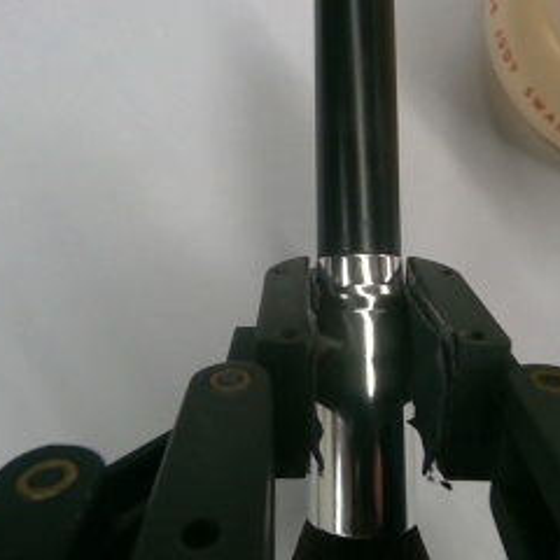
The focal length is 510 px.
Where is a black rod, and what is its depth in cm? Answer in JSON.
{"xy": [358, 164], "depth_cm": 9.4}
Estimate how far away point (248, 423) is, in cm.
6.4
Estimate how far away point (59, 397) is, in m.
0.158
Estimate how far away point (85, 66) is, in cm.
17.6
